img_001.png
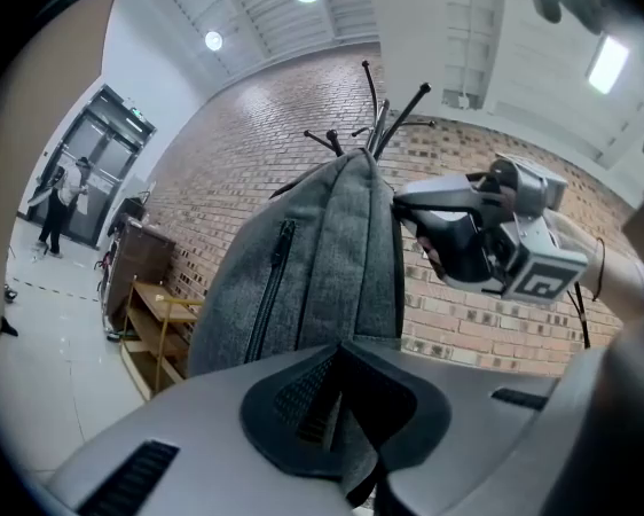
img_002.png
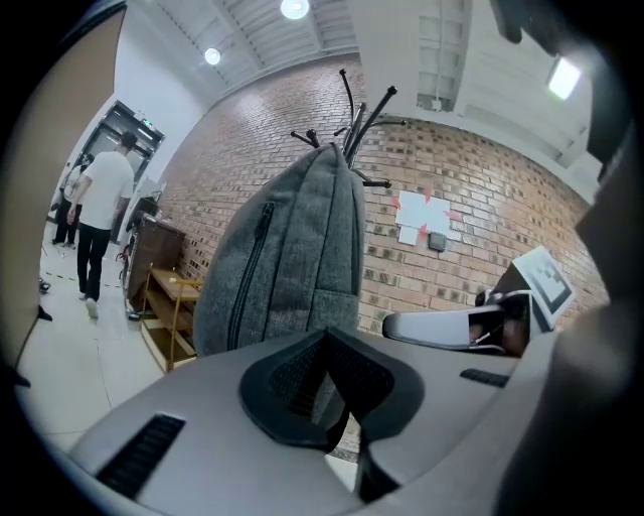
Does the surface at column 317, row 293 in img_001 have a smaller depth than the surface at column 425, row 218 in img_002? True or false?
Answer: True.
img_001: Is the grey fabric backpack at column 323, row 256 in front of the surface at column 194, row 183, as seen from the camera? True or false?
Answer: True.
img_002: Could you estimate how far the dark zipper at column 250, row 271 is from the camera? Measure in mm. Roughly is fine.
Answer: About 142 mm.
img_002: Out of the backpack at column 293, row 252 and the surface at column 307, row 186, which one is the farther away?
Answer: The surface at column 307, row 186.
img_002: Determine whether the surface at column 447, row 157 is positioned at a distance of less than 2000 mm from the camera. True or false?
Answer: True.
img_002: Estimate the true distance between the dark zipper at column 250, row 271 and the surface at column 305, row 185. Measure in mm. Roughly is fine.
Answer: About 110 mm.
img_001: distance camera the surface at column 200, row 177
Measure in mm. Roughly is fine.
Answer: About 1567 mm.
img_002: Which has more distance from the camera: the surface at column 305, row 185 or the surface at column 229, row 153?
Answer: The surface at column 229, row 153.
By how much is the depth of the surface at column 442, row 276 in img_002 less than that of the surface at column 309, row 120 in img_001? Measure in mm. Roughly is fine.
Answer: 640 mm.
